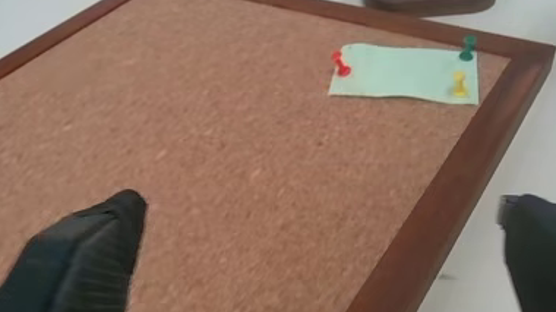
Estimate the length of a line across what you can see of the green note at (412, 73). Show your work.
Real size ≈ 6.5 cm
Edges: (351, 70), (477, 78)
Size in the image = sqrt((477 - 351)^2 + (78 - 70)^2) = 126 px
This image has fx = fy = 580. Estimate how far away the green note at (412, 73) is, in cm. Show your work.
Distance = focal length * real size / size in the image = 580 * 6.5 / 126 = 29.9 cm
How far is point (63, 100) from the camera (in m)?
0.319
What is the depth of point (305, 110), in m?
0.290
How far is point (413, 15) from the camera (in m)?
0.378
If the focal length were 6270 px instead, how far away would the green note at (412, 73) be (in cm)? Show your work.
Distance = focal length * real size / size in the image = 6270 * 6.5 / 126 = 323.5 cm
